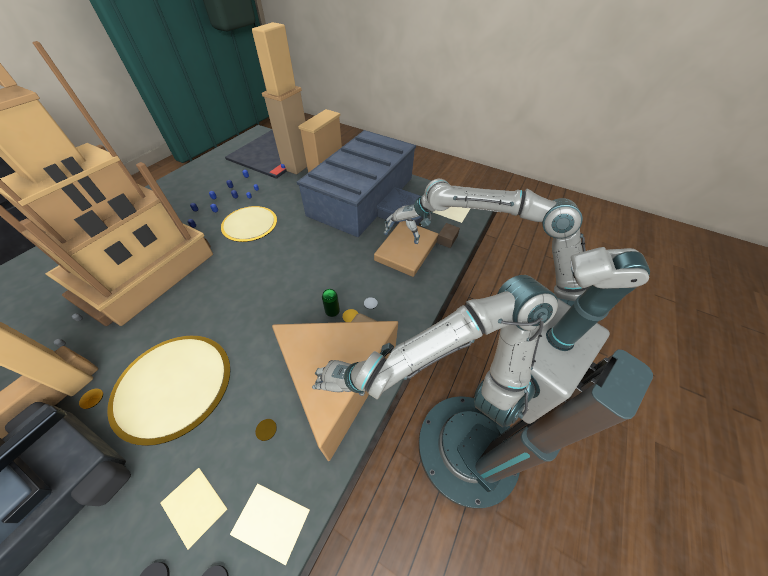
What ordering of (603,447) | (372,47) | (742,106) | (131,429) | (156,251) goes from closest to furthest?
1. (131,429)
2. (156,251)
3. (603,447)
4. (742,106)
5. (372,47)

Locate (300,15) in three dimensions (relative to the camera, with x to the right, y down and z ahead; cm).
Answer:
(-91.9, -299.8, 337.5)

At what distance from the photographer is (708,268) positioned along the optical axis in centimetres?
258.5

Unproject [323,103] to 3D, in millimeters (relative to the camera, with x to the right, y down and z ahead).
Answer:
(-788, -2403, 3995)

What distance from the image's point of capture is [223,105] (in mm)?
3496

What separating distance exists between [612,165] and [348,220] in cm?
284.2

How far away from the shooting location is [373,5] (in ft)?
9.76

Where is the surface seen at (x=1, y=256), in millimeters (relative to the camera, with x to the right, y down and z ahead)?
(-2305, -190, 1848)

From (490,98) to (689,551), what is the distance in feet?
11.53

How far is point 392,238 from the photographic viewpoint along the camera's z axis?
154.9cm

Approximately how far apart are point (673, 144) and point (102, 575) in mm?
4161

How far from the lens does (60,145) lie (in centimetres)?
97.8

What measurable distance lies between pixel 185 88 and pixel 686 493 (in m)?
4.93

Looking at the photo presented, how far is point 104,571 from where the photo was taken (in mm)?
805

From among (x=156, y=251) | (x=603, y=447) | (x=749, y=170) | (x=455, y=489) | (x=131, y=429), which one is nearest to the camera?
(x=131, y=429)

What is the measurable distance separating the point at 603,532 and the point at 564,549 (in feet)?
0.73

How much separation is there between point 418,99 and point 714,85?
2.41 meters

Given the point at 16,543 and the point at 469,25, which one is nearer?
the point at 16,543

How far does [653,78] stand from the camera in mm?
2396

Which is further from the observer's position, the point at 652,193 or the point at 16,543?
the point at 652,193

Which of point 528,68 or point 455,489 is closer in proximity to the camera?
point 455,489

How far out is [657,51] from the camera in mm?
2291

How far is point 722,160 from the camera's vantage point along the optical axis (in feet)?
8.28
